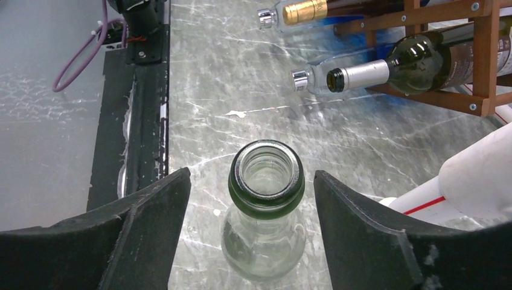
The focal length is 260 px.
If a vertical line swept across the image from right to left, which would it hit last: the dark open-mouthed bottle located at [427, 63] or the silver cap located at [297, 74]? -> the silver cap
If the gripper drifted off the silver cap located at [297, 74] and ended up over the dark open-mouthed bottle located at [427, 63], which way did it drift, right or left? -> right
